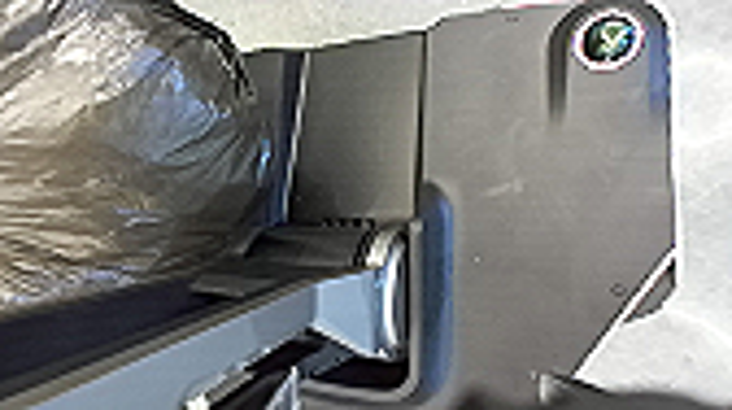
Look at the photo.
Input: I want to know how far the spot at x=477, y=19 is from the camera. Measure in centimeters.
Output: 41.1 cm
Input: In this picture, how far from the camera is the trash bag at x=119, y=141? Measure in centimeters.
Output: 25.3 cm
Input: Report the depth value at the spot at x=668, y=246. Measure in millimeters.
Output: 333 mm
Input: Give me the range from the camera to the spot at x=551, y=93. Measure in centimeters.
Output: 37.5 cm
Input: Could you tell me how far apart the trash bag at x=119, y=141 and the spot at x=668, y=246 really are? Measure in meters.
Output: 0.429 m
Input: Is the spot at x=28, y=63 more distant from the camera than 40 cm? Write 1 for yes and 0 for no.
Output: 0
